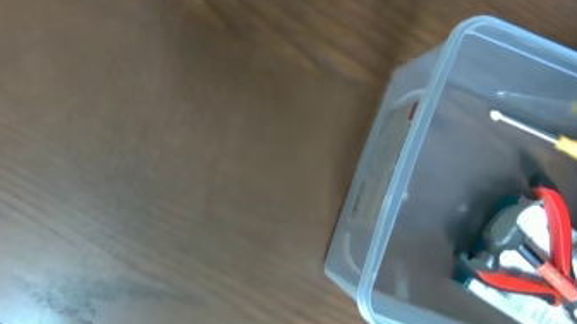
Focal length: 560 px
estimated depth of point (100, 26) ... 36.5 cm
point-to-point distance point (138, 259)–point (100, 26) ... 16.1 cm
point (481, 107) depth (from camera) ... 44.1 cm
